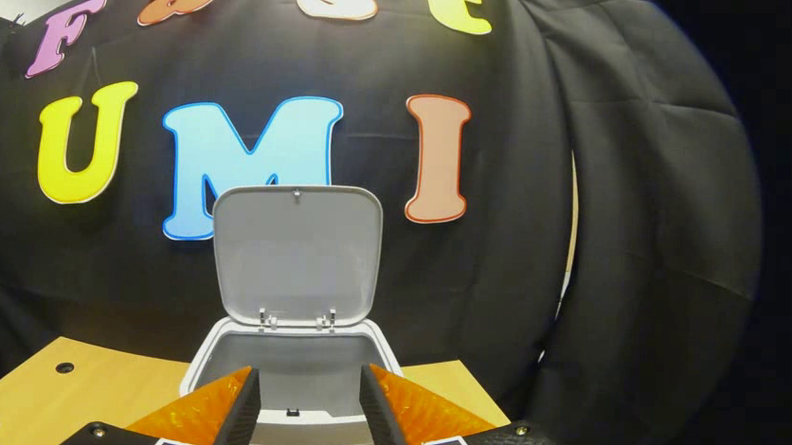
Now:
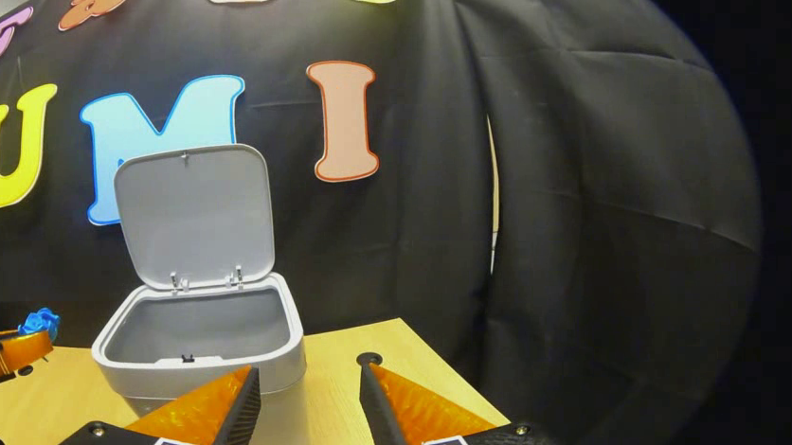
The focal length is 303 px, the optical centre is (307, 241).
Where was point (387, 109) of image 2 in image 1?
[479, 150]
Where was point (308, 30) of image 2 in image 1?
[404, 56]
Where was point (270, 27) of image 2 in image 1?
[367, 49]
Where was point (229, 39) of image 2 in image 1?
[327, 59]
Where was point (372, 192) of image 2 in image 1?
[455, 235]
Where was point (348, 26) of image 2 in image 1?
[444, 56]
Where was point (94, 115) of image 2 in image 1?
[178, 123]
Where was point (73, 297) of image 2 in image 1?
[135, 305]
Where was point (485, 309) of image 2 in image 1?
[540, 358]
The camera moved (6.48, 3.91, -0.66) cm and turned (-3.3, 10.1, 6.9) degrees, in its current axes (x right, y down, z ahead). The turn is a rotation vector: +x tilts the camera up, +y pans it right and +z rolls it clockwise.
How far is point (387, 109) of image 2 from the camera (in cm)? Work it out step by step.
In image 1: (479, 150)
Lens distortion: too large to triangulate
Estimated depth ≈ 60.7 cm
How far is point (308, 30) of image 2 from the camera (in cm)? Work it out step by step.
In image 1: (404, 56)
Lens distortion: too large to triangulate
Estimated depth ≈ 51.7 cm
